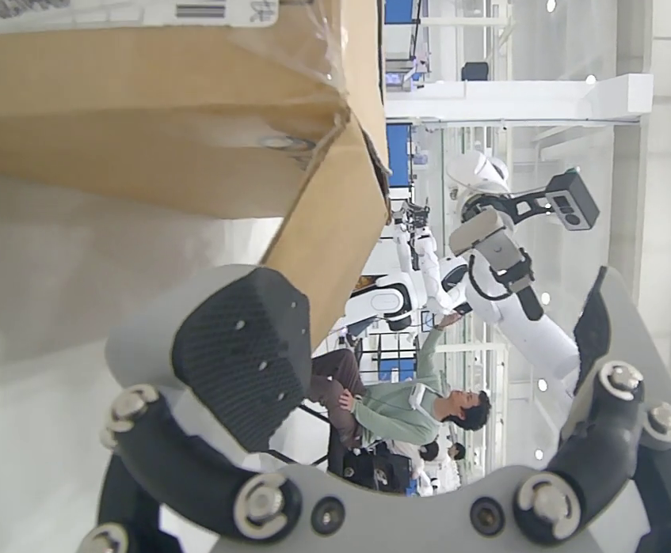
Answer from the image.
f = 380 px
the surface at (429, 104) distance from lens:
664 cm
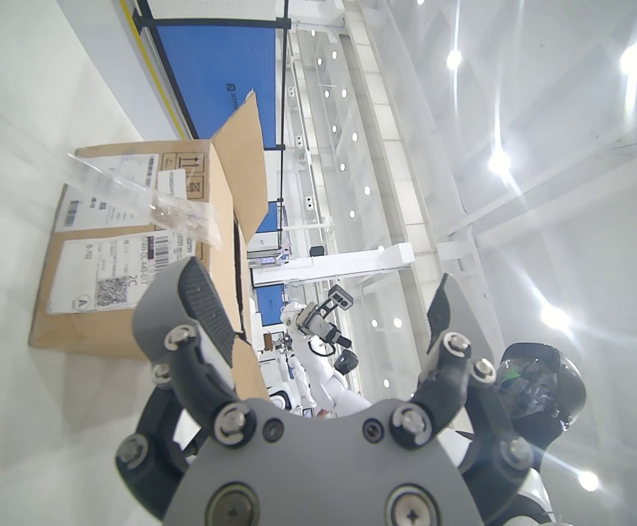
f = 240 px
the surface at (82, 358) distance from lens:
24 cm
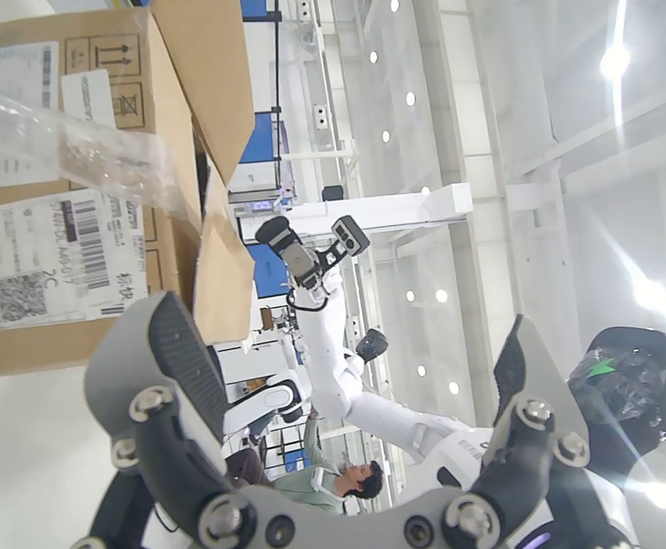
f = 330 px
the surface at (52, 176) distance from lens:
21 cm
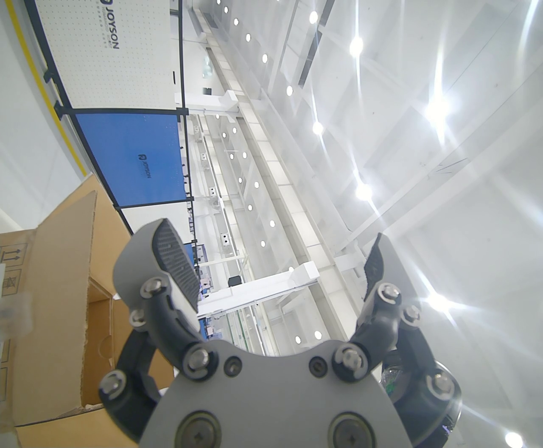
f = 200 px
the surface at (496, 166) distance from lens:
354 cm
